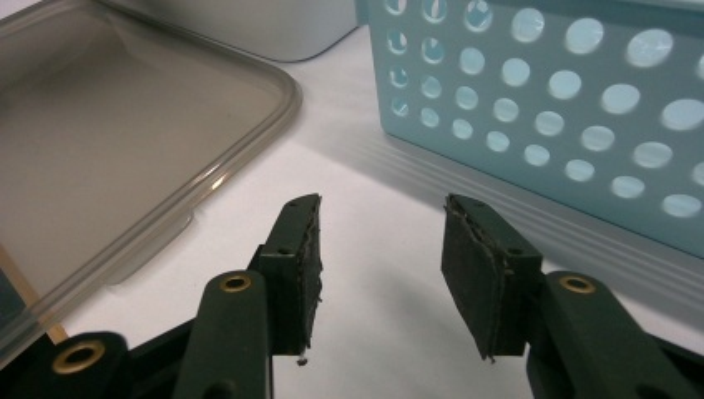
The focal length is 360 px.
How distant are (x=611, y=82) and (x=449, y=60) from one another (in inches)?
1.98

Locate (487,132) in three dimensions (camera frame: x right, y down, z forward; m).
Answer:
(0.053, -0.026, 0.140)

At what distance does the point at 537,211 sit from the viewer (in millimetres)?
145

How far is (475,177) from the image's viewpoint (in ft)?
0.52

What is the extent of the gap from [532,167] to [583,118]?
0.03 m

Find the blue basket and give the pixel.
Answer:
(583, 125)

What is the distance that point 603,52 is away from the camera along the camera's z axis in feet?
0.32

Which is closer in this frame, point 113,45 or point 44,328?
point 44,328

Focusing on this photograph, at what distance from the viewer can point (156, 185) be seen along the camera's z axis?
0.584 feet

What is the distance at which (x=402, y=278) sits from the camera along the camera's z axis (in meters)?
0.13

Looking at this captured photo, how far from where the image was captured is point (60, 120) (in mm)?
223

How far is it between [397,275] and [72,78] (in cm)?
27.1

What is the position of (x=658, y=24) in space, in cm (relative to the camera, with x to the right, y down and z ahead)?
(7.3, -4.2, 8.5)

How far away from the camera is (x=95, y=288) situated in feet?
0.47

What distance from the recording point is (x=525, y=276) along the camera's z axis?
0.07 meters

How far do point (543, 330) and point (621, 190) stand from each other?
0.09 m

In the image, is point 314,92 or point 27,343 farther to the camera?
point 314,92

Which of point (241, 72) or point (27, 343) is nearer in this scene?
point (27, 343)
